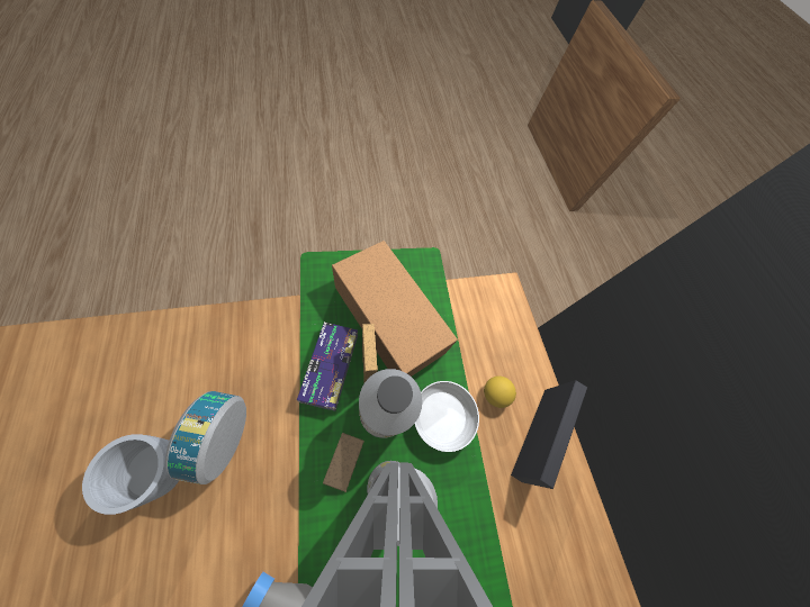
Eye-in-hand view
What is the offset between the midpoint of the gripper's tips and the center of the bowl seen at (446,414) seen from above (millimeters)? 95
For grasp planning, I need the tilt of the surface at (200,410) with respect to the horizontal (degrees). 29
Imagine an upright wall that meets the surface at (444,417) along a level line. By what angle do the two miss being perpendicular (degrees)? 0
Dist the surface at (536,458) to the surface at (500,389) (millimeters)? 82
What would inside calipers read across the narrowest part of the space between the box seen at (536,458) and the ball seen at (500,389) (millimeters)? 39
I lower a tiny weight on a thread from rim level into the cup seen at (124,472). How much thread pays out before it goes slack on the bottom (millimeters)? 46
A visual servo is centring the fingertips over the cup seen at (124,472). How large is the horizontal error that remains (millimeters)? 238
